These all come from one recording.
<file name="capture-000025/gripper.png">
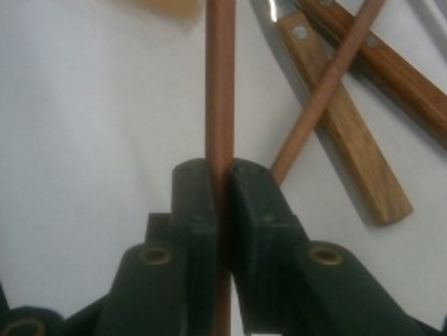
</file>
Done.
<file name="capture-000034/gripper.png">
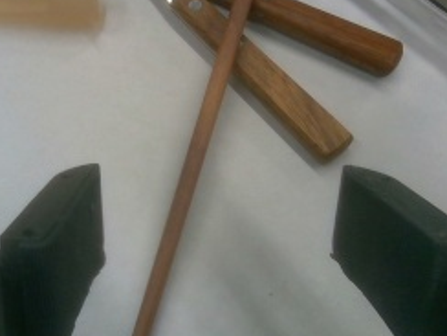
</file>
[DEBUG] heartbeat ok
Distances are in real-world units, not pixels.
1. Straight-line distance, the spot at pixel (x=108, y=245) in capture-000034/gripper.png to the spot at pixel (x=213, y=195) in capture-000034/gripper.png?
Straight line: 0.045 metres.
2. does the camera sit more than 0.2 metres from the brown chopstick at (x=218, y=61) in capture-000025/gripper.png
no
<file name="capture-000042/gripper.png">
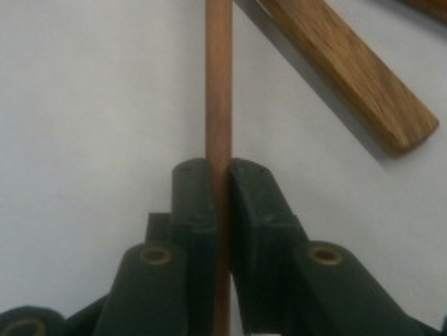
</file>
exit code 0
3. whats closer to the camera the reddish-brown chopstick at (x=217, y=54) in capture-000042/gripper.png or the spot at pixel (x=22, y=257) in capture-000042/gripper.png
The reddish-brown chopstick at (x=217, y=54) in capture-000042/gripper.png sits closer.
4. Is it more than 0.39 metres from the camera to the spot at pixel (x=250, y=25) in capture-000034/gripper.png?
no
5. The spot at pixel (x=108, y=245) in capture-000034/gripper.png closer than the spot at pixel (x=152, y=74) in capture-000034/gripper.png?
yes
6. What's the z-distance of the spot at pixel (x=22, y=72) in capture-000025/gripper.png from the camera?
About 0.171 metres.
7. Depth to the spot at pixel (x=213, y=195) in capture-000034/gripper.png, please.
The camera is 0.158 metres from the spot at pixel (x=213, y=195) in capture-000034/gripper.png.
